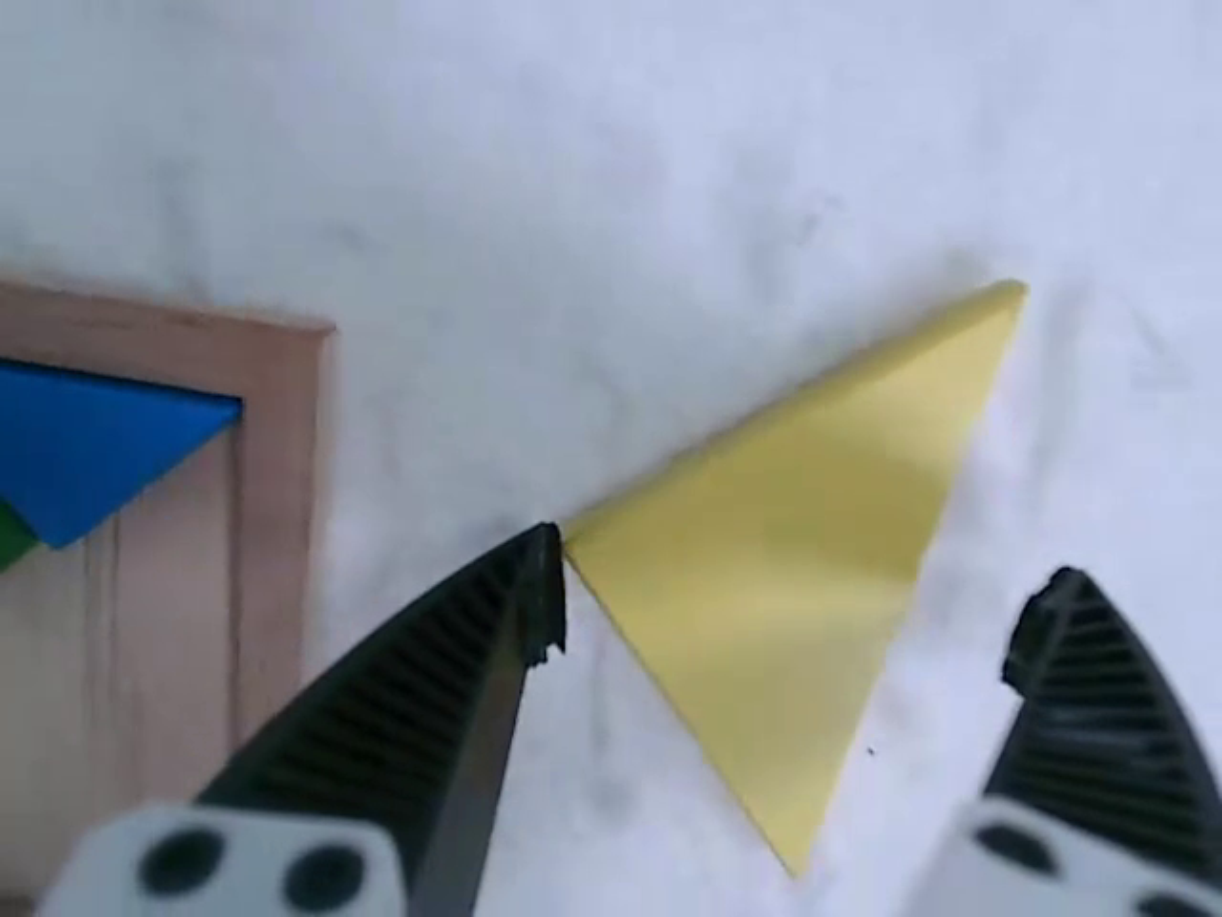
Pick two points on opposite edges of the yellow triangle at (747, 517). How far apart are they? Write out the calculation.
Actual span ≈ 4.3 cm
Edges: (643, 477), (914, 582)
Span in the image = √((914 − 643)² + (582 − 477)²) = 291 px
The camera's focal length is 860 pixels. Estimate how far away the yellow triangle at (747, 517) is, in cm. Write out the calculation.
Depth = focal length × actual span / span in the image = 860 × 4.3 / 291 = 12.7 cm
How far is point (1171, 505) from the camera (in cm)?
12.4
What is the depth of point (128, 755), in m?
0.14
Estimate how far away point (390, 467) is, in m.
0.13
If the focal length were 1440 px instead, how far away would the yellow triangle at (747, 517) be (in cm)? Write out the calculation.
Depth = focal length × actual span / span in the image = 1440 × 4.3 / 291 = 21.3 cm
